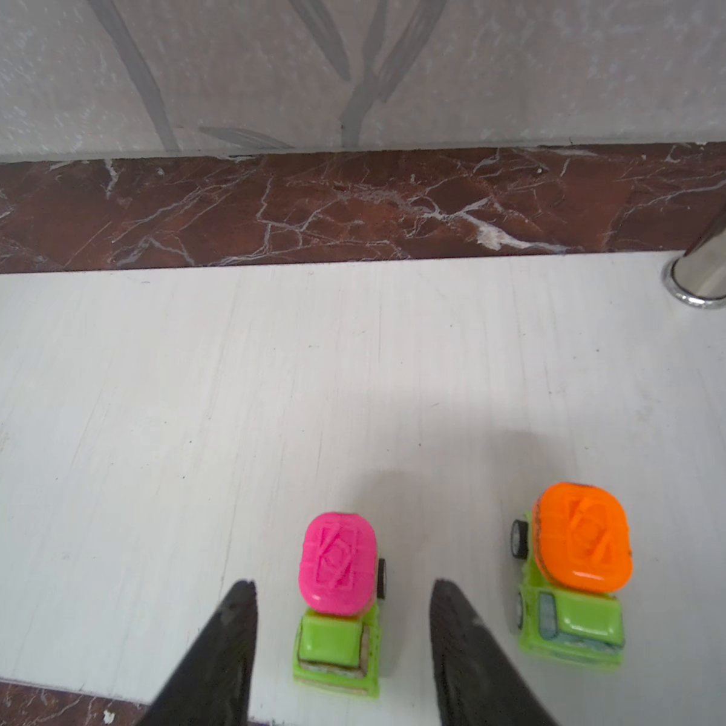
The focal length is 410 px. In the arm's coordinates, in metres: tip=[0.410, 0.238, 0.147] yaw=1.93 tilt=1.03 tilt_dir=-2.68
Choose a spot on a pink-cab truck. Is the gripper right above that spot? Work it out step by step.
Pink-cab truck: pixel (343, 570)
Where the gripper would land: (355, 609)
Gap right in the picture: about -0.002 m
Gap up in the picture: about 0.011 m
Picture right, in the arm's axes = (cos(yaw), sin(yaw)) = (cos(1.93), sin(1.93)) = (-0.352, 0.936)
Picture up, in the arm's axes = (-sin(yaw), cos(yaw)) = (-0.936, -0.352)
Move = gap right * picture right + gap up * picture up = -0.002 * (-0.352, 0.936) + 0.011 * (-0.936, -0.352) = (-0.010, -0.006) m
New position = tip + move = (0.410, 0.238) + (-0.010, -0.006) = (0.400, 0.232) m
Length of the move = sqrt((-0.010)^2 + (-0.006)^2) = 0.012 m
Lined up (within 0.02 m)? 0.012 < 0.02, so yes
